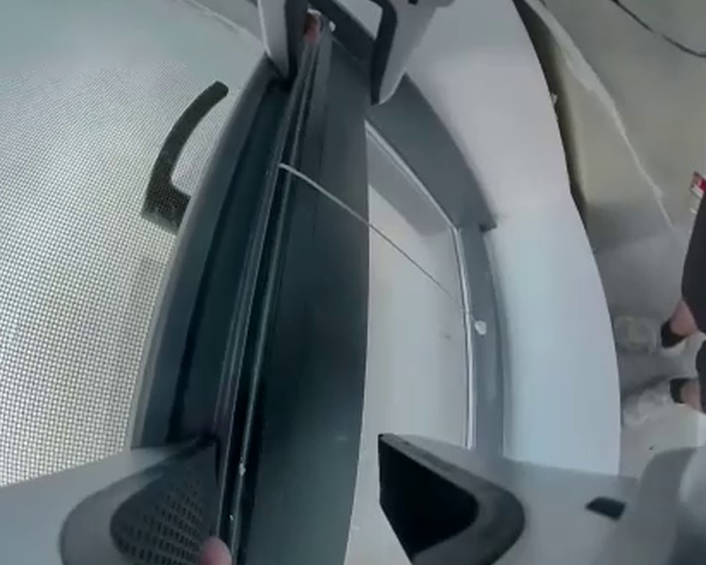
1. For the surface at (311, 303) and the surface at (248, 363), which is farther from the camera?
surface at (311, 303)
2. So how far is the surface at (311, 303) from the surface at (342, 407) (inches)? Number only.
2.8
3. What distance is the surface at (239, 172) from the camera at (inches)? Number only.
5.6
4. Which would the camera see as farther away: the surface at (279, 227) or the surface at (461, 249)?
surface at (461, 249)
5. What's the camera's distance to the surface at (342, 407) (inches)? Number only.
6.1
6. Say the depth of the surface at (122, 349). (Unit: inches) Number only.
4.2
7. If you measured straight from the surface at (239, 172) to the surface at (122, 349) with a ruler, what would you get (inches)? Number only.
5.0
